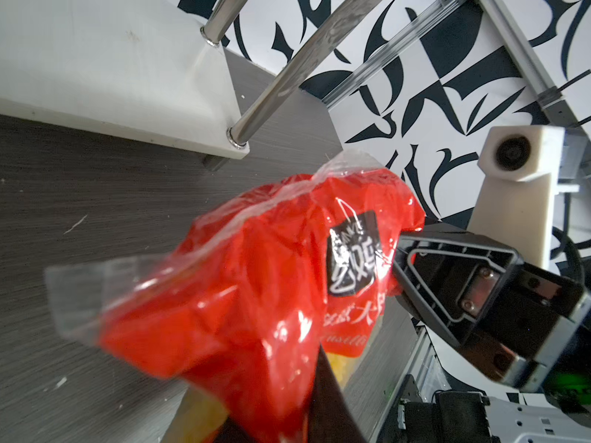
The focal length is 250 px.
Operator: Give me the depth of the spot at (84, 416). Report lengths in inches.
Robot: I'd say 7.3 inches.
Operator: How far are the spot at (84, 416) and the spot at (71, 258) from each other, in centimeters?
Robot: Best guess: 11.4 centimeters.
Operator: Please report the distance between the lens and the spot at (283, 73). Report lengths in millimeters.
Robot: Looks like 249 millimeters.
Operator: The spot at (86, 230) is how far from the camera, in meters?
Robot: The camera is 0.221 meters from the spot at (86, 230).
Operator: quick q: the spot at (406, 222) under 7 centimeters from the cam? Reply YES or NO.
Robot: NO
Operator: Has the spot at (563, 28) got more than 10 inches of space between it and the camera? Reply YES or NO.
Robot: YES
